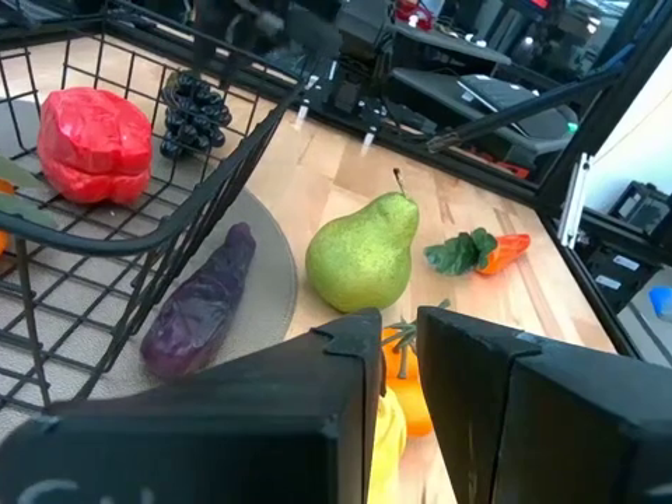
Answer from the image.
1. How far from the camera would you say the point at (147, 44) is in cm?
Approx. 62.4 cm.
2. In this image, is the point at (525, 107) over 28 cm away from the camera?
Yes.
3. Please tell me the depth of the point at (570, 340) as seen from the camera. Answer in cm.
Approx. 43.9 cm.
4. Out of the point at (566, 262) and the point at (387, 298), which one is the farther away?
The point at (566, 262).
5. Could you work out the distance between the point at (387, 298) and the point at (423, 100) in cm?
Approx. 60.5 cm.
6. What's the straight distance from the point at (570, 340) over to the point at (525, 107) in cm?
Approx. 34.7 cm.
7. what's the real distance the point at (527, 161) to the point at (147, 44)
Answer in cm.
Approx. 63.2 cm.
